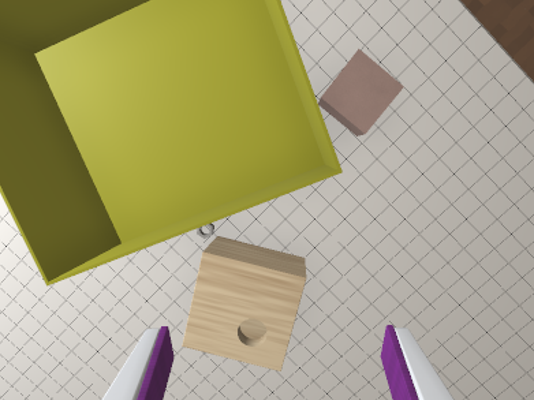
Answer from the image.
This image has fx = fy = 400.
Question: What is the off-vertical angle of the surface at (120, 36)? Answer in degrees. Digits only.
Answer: 90

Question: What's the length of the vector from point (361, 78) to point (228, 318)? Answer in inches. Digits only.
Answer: 9.4

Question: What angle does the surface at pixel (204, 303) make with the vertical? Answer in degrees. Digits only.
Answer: 90

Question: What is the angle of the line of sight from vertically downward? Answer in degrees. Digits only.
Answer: 8

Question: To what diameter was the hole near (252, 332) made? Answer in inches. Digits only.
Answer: 1.1

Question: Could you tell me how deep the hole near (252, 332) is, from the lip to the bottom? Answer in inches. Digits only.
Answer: 0.6

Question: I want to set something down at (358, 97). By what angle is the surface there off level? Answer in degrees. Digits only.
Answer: 0

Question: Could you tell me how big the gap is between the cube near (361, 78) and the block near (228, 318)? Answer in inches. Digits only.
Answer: 5.3

